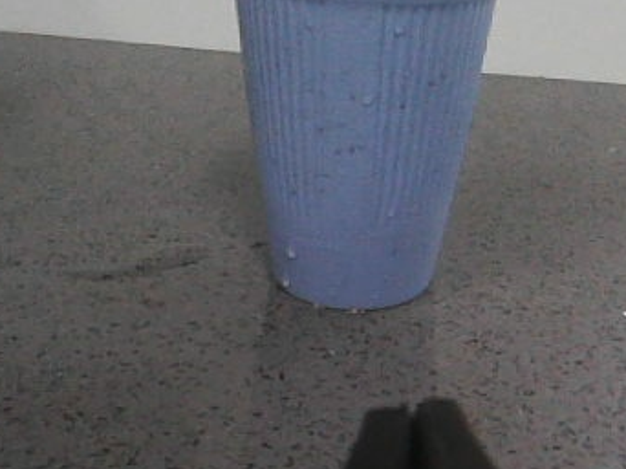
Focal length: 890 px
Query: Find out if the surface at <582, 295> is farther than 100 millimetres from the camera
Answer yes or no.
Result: Yes
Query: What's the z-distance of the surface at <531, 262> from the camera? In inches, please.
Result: 12.8 inches
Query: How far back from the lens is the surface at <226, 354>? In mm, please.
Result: 267 millimetres
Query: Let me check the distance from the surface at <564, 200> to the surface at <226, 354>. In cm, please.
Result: 18.1 centimetres
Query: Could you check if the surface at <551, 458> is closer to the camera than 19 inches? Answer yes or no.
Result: Yes
